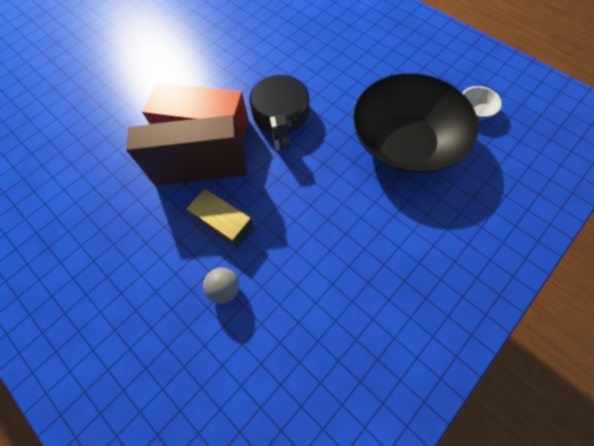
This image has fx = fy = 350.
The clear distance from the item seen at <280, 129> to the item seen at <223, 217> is 0.11 m.
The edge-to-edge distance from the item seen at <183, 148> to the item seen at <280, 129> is 0.04 m.
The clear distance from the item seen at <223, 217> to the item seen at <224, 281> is 0.03 m.
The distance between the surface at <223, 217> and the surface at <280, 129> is 0.14 m.
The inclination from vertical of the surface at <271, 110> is 90 deg.
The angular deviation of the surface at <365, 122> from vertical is 47 deg.
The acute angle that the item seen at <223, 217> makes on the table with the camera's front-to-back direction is 50 deg.
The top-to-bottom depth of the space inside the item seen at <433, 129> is 0.04 m.
